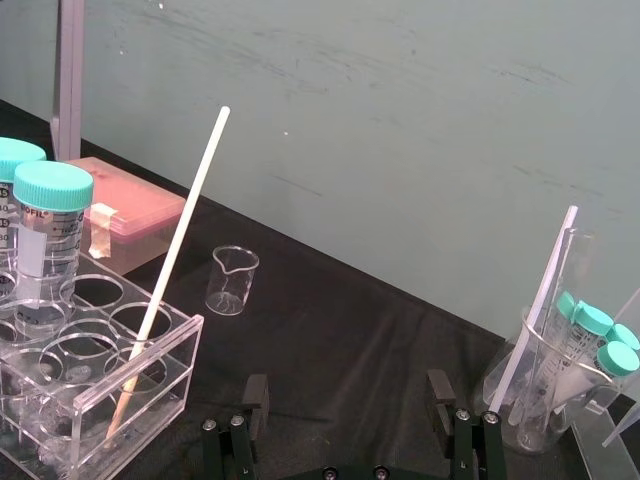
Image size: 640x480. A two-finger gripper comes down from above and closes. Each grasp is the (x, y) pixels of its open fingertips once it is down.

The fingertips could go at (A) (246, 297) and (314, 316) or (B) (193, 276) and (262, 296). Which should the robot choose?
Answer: B

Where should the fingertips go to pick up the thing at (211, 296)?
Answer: [[194, 277], [262, 292]]

